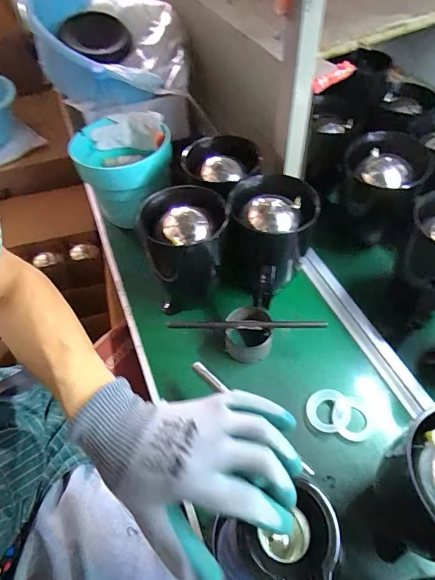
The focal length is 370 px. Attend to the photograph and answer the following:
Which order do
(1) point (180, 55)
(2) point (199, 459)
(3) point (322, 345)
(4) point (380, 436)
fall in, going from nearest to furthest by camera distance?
(2) point (199, 459) → (4) point (380, 436) → (3) point (322, 345) → (1) point (180, 55)

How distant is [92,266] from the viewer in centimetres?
105.0

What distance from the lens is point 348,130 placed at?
69.2cm

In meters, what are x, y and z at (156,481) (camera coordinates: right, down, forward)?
(-0.043, 0.136, 0.260)

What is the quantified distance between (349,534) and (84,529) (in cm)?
31.5

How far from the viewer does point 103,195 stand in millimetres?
721

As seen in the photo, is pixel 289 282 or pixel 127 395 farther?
pixel 289 282

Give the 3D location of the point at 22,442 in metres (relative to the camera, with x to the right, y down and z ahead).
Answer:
(-0.225, 0.176, 0.422)

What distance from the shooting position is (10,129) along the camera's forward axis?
1328 mm

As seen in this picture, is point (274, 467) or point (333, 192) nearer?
point (274, 467)

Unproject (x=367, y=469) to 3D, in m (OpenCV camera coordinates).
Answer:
(0.198, 0.238, 0.484)

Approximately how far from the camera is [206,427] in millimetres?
280

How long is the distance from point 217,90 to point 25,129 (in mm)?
806

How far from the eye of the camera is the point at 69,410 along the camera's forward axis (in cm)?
30.5

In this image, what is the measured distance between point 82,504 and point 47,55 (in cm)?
90.2

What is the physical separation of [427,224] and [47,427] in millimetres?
595

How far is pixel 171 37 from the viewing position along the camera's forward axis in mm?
894

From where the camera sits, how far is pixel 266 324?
0.554 meters

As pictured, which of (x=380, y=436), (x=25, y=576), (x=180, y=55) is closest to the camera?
(x=25, y=576)

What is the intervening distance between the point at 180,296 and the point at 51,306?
302mm

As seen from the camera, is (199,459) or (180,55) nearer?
(199,459)

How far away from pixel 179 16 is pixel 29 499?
1.062 metres

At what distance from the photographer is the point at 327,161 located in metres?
0.731
